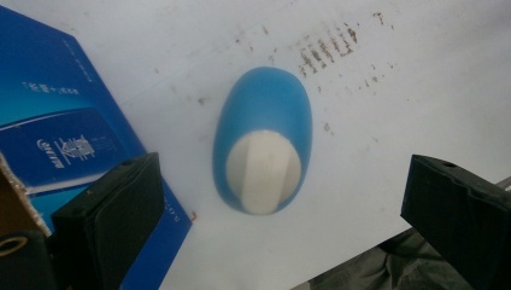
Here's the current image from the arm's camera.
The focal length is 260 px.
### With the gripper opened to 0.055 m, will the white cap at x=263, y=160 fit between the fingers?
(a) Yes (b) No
(a) Yes

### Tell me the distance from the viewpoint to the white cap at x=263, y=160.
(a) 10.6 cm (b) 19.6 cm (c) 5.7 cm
(a) 10.6 cm

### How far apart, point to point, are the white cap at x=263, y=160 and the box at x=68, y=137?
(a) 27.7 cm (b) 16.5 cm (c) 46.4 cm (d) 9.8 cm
(b) 16.5 cm

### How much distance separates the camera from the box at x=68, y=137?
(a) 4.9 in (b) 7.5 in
(b) 7.5 in

